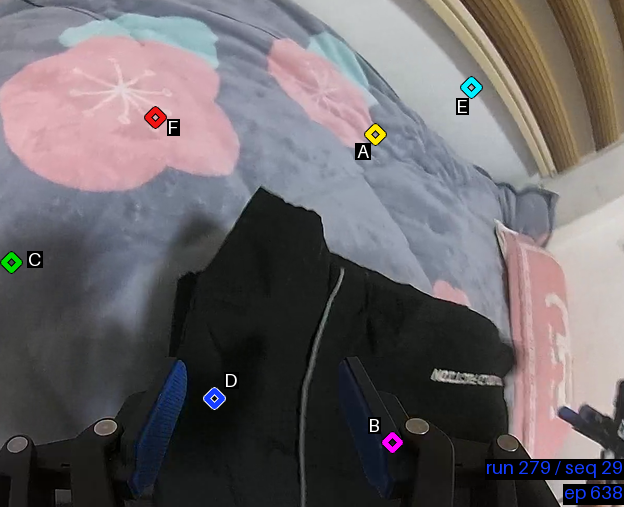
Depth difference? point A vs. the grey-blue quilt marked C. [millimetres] around 400 millimetres
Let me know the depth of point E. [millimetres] around 633 millimetres
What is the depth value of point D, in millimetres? around 171 millimetres
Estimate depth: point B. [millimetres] around 69 millimetres
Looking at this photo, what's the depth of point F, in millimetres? around 248 millimetres
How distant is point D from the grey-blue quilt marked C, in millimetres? around 161 millimetres
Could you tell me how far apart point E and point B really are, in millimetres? around 812 millimetres
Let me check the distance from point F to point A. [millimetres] around 393 millimetres
